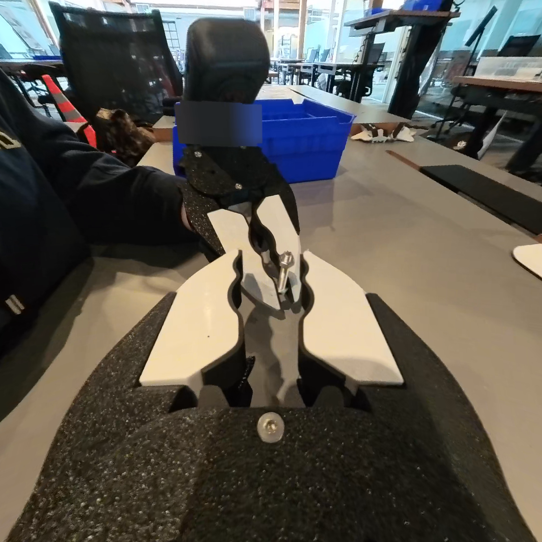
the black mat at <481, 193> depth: 39.6 cm
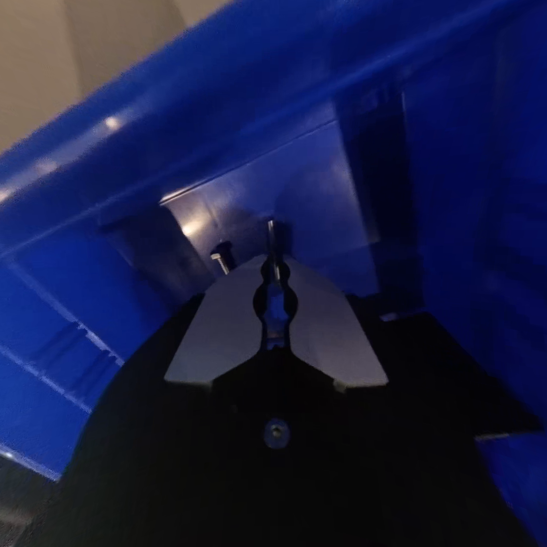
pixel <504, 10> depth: 4.4 cm
